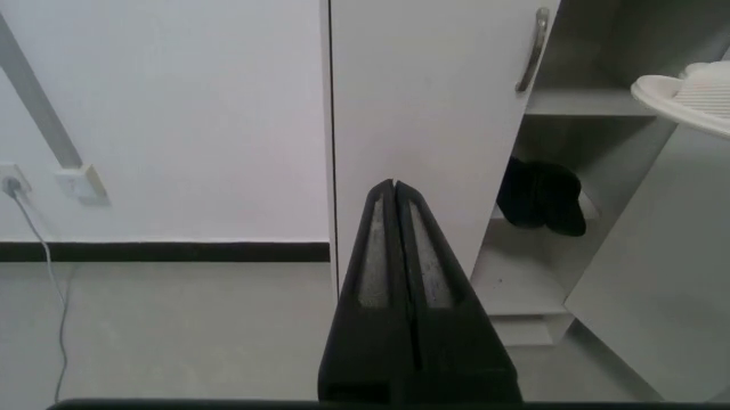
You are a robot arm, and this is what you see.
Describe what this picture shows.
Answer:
A closed black gripper points into a room with a white wall, a pale floor and a white cabinet whose right side is open, showing shelves with a dark item on one of them.
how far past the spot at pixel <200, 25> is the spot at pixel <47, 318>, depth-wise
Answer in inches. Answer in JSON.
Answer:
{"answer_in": 9.3}
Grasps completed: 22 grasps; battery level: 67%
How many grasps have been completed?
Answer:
22 grasps
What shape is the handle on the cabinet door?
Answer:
It is a long, slim bar that is slightly curved.
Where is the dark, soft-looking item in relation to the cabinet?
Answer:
On a shelf inside it
